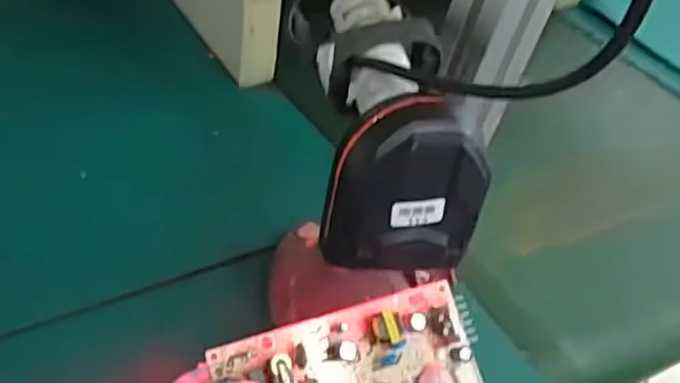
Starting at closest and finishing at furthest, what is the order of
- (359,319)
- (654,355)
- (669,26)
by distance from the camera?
1. (359,319)
2. (654,355)
3. (669,26)

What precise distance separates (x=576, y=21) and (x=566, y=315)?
44.6 cm

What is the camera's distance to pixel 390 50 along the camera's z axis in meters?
0.36

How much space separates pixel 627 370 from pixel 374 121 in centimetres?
33.1

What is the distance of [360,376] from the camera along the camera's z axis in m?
0.34

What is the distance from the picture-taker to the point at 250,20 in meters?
0.63

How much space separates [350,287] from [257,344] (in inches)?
5.98

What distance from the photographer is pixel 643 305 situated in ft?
1.78

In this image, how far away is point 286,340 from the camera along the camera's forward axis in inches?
13.36

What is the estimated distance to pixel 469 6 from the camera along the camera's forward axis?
40.2cm

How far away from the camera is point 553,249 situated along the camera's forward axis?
1.906 ft

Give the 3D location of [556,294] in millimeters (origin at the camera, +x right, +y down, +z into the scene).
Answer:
(165, 83, 534)

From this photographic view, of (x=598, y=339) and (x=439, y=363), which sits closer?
(x=439, y=363)

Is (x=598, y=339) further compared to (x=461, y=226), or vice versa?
(x=598, y=339)

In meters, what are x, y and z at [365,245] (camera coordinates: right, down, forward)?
(0.011, 0.027, 0.318)

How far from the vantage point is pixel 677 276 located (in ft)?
1.91

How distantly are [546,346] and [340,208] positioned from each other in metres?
0.25

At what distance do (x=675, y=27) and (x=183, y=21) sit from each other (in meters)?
0.62

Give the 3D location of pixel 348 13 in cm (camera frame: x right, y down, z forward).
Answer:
(0.2, -10.1, 38.7)

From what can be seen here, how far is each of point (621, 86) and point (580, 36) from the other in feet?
0.30

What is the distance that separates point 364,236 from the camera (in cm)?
31.5

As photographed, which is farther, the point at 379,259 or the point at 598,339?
the point at 598,339

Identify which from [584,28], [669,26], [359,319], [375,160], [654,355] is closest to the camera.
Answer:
[375,160]
